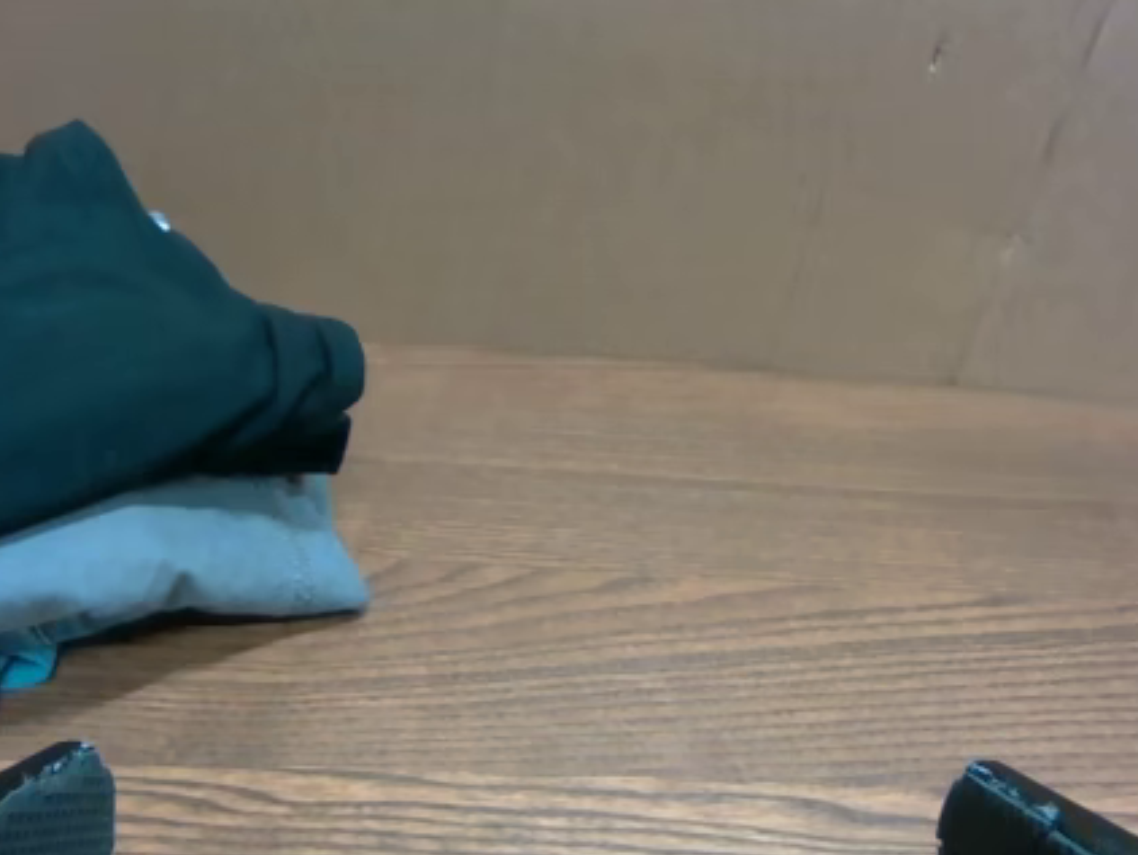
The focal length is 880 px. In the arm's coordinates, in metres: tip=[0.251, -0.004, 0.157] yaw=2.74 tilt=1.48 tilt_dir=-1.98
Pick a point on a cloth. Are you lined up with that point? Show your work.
Cloth: pixel (12, 362)
Spot straight below the gripper: below the picture
Offset right in the picture ≈ -0.163 m
Offset up in the picture ≈ 0.195 m
Picture right, in the arm's axes = (cos(yaw), sin(yaw)) = (cos(2.74), sin(2.74)) = (-0.920, 0.391)
Picture up, in the arm's axes = (-sin(yaw), cos(yaw)) = (-0.391, -0.920)
Move = offset right * picture right + offset up * picture up = -0.163 * (-0.920, 0.391) + 0.195 * (-0.391, -0.920) = (0.074, -0.243) m
Target = tip + move = (0.251, -0.004) + (0.074, -0.243) = (0.325, -0.247) m
Distance to move = sqrt(0.074^2 + (-0.243)^2) = 0.254 m
Lined up (within 0.02 m)? 0.254 >= 0.02, so no
